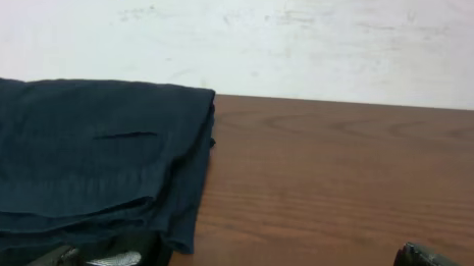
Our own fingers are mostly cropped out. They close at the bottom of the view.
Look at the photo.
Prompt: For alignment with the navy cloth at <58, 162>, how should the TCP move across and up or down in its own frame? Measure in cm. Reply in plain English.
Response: Shift 17.1 centimeters to the left and 8.0 centimeters down.

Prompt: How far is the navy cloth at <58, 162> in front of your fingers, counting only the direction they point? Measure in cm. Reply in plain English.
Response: The navy cloth at <58, 162>: 20.0 centimeters.

